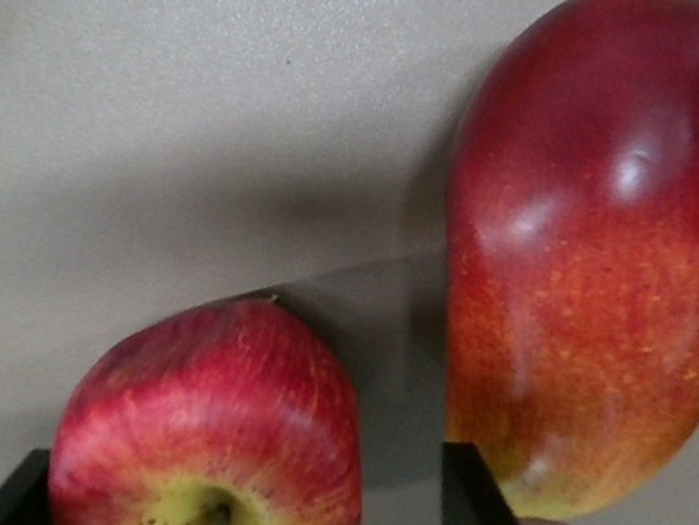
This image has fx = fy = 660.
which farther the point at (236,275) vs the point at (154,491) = point at (236,275)
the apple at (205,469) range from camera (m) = 0.120
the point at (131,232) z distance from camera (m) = 0.169
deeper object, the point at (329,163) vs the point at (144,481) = point at (329,163)
